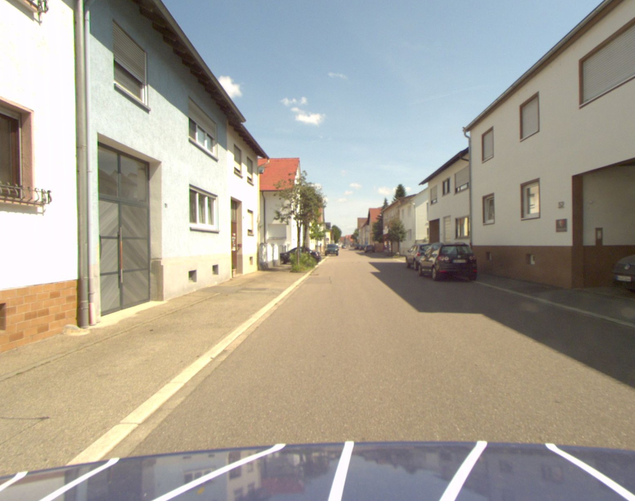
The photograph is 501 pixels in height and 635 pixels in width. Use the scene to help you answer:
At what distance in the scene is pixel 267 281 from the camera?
57.2 feet

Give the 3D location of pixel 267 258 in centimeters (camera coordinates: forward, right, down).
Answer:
(2508, -303, 49)

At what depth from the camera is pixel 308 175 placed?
2281 centimetres

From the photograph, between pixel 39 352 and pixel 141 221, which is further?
pixel 141 221

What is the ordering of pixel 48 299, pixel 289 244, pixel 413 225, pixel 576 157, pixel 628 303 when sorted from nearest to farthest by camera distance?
pixel 48 299, pixel 628 303, pixel 576 157, pixel 289 244, pixel 413 225

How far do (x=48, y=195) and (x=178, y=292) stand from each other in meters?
5.21

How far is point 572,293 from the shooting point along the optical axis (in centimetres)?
1095

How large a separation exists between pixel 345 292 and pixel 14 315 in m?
9.13

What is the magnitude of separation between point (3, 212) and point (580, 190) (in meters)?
13.1

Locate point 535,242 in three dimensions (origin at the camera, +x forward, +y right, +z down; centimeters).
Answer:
(1324, 775, -28)

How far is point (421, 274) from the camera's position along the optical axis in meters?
18.1

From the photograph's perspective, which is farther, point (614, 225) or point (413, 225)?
point (413, 225)

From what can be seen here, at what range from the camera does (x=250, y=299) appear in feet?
39.6

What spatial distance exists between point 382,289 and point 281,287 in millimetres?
4032

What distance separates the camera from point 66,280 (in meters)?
6.88

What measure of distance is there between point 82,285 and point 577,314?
10074mm

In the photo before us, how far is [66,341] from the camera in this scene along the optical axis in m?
6.70

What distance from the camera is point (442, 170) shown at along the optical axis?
25037mm

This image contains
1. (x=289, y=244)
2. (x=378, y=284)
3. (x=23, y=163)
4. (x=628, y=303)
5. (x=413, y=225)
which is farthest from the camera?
(x=413, y=225)

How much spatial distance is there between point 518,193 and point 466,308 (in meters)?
7.25

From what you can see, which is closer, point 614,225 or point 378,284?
point 614,225

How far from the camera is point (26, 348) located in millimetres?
6105

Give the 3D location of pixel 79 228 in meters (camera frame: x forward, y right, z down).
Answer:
(7.00, -3.98, -0.37)
